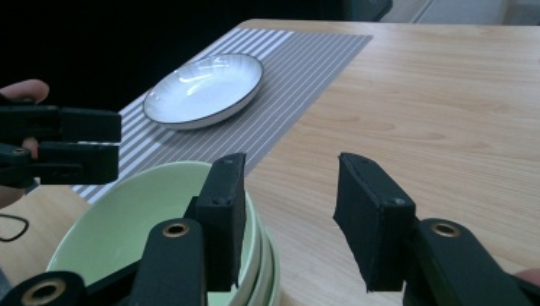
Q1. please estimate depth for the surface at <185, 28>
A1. 125.0cm

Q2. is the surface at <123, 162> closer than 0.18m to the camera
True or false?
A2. False

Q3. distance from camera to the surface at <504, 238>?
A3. 23.0cm

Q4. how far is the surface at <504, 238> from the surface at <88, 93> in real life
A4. 108.3cm

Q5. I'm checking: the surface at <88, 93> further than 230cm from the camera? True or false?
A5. False

